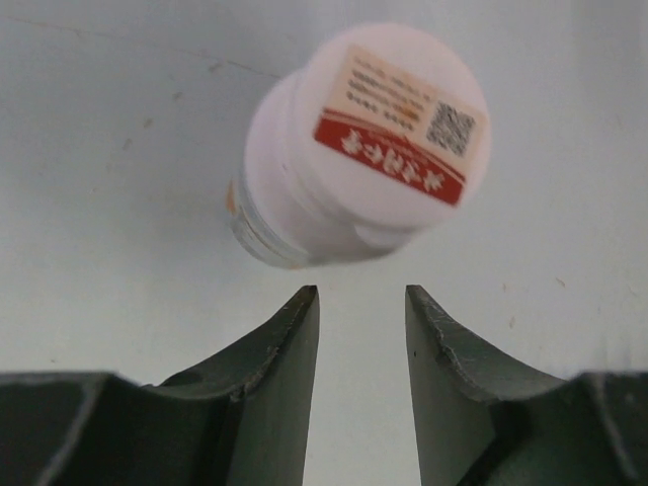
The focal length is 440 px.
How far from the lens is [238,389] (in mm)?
67

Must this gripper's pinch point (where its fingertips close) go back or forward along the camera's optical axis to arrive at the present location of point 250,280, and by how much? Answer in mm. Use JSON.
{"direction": "forward", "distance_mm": 25}

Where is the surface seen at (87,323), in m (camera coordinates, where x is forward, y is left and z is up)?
(0.159, 0.081, -0.028)

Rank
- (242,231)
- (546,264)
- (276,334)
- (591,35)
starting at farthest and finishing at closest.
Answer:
(591,35)
(546,264)
(242,231)
(276,334)

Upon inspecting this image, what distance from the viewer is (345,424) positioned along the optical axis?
180mm

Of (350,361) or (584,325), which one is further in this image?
(584,325)

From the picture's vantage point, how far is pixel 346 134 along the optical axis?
7.6 centimetres

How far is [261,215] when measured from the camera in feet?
0.343

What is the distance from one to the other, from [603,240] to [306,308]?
191 mm

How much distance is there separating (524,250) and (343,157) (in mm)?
168

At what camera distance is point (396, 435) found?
7.27 inches

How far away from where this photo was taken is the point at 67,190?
0.526 feet

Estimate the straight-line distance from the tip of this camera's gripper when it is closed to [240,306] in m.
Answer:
0.051

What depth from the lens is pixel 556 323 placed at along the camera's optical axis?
0.698 ft

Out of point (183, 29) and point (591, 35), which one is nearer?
point (183, 29)

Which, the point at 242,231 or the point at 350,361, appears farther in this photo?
the point at 350,361

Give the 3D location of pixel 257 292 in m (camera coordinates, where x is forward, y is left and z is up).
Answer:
(0.174, 0.026, -0.019)

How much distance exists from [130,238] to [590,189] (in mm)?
227

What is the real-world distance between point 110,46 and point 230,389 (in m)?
0.153

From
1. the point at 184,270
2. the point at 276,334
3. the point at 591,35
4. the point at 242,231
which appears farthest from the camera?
the point at 591,35

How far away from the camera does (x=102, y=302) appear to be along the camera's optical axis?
0.526 feet

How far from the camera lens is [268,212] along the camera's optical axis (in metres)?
0.102

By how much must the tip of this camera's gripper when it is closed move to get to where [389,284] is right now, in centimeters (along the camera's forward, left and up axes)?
(4.1, -1.6, 0.1)

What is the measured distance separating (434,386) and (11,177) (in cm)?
15.4

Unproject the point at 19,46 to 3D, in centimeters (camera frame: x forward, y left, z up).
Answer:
(16.0, 10.5, 6.8)

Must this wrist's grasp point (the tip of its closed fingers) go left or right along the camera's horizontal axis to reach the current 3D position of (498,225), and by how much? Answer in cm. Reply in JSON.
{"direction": "right", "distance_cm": 7.3}

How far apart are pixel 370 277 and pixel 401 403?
56 mm
